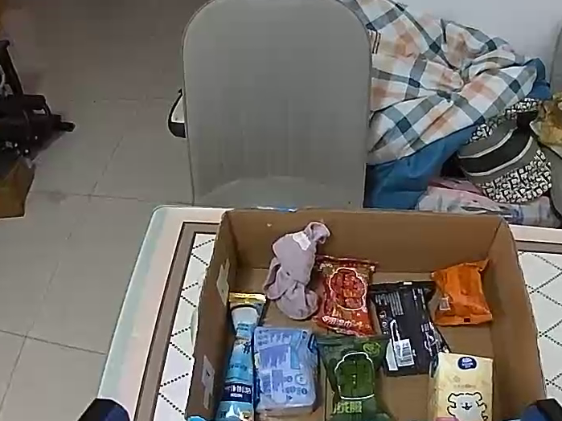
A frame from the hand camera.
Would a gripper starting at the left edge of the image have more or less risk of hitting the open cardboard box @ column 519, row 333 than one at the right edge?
Less
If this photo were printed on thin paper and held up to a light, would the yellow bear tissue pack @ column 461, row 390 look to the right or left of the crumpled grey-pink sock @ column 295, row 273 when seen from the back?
Left
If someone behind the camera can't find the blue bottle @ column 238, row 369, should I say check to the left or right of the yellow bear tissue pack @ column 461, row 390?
Left
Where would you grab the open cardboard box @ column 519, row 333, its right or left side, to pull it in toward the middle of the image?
Left
